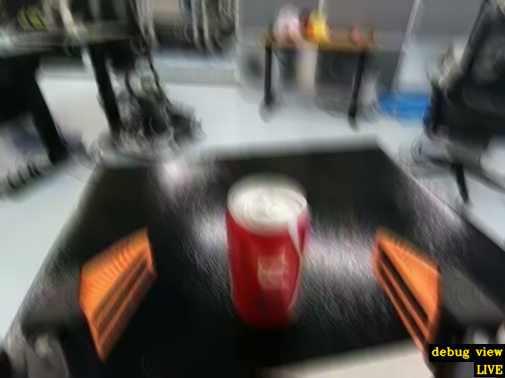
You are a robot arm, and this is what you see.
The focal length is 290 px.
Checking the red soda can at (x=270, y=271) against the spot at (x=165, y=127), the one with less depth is the red soda can at (x=270, y=271).
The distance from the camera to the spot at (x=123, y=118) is 2.5 meters.
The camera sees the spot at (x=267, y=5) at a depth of 2.7 meters.
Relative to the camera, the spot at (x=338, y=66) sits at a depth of 2.9 meters.
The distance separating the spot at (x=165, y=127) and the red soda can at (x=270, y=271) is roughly 2.2 meters.
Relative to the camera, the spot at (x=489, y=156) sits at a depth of 2.1 meters.
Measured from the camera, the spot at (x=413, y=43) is 2.7 meters away.
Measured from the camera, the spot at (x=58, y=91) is 3.5 meters away.
